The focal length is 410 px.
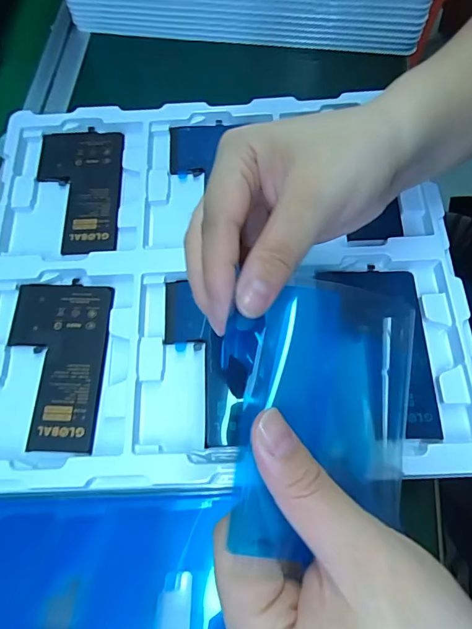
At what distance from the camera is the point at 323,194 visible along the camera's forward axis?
0.167 meters

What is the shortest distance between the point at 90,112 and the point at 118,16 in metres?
0.128

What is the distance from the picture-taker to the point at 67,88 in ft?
1.495

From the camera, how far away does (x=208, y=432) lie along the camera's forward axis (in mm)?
249

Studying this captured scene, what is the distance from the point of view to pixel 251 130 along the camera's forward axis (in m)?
0.184

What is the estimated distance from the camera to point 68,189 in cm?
31.6

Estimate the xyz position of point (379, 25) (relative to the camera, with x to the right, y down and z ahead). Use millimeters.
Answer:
(122, -247, 351)

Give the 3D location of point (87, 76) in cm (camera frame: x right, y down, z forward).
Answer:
(-16.2, -26.0, 45.0)

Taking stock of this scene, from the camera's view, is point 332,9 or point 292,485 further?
point 332,9

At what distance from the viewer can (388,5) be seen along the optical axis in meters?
0.335

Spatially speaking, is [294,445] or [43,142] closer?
[294,445]

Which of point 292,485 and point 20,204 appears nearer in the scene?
point 292,485

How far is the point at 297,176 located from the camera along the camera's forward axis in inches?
6.77

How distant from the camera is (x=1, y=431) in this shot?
252 millimetres

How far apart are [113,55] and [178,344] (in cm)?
33.6

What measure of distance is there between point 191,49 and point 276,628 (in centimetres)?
45.2

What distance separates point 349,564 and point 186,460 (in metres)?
0.123

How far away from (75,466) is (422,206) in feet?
0.925

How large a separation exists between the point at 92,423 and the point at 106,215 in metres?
0.150

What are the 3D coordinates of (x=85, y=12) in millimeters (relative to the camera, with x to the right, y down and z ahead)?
(-141, -283, 385)

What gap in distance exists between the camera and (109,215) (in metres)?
0.304

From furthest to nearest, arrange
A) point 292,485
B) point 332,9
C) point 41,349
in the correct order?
point 332,9, point 41,349, point 292,485

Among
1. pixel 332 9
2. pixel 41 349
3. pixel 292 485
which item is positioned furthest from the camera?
pixel 332 9
